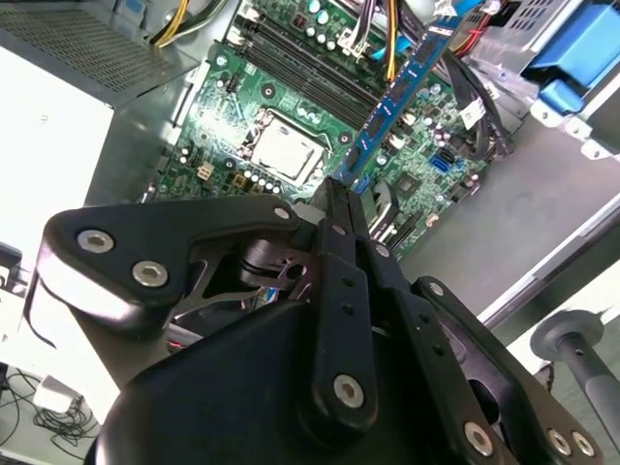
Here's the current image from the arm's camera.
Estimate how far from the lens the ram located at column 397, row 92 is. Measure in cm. 16.3cm
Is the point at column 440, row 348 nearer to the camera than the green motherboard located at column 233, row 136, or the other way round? the point at column 440, row 348
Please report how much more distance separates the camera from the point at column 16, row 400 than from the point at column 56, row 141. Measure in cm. 152.9cm
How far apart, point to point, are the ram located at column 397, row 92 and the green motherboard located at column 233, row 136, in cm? 20.3cm
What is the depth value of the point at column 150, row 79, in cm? 23.8cm
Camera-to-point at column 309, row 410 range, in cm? 6.1cm
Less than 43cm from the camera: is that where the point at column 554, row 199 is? yes
